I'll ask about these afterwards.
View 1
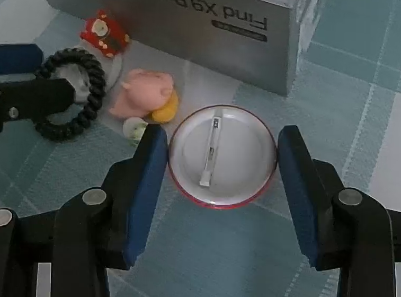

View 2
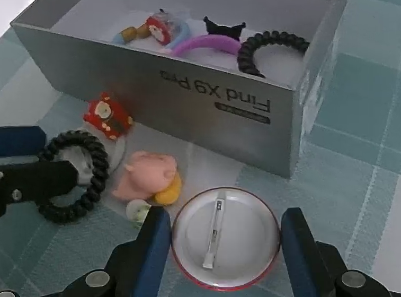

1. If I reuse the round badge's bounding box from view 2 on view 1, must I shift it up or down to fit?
up
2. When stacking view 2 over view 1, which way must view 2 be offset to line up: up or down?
up
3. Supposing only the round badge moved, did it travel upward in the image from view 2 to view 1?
yes
